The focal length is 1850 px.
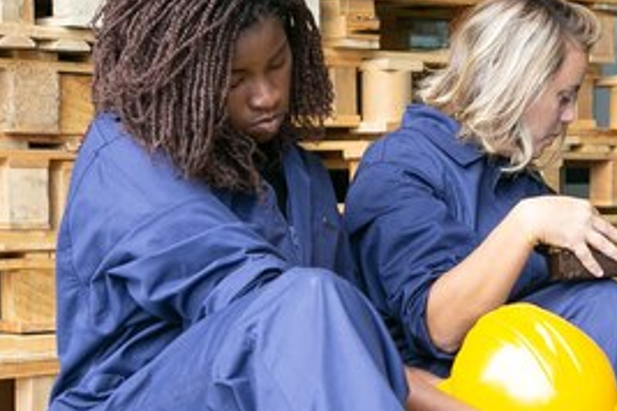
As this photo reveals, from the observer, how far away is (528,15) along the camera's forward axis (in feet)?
12.7

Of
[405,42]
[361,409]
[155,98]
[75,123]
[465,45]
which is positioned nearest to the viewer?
[361,409]

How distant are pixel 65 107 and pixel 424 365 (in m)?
1.53

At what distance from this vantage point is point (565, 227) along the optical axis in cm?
345

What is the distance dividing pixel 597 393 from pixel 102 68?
1.11 meters

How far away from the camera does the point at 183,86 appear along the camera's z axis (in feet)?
11.0

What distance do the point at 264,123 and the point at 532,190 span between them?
0.89 m

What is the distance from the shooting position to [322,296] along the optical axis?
2910 mm

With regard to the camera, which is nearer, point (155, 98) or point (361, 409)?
point (361, 409)

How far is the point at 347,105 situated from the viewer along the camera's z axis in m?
5.76

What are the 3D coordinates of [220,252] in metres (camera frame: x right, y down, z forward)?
(-0.15, 0.08, 3.18)

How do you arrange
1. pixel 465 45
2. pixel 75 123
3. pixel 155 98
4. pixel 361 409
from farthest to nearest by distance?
pixel 75 123
pixel 465 45
pixel 155 98
pixel 361 409

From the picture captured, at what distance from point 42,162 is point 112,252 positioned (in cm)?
157

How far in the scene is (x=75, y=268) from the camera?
3.42m

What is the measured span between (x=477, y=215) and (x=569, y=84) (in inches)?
13.4

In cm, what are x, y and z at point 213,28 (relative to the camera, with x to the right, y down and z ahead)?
(-17, -32, 336)

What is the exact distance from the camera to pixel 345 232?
387cm

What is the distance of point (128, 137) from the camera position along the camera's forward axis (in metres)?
3.39

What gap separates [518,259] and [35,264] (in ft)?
5.57

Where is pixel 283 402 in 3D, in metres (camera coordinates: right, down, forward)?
(-0.04, 0.30, 2.85)

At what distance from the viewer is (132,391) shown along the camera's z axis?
127 inches

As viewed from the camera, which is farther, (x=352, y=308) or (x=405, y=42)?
(x=405, y=42)

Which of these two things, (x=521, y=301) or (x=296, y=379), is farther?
(x=521, y=301)
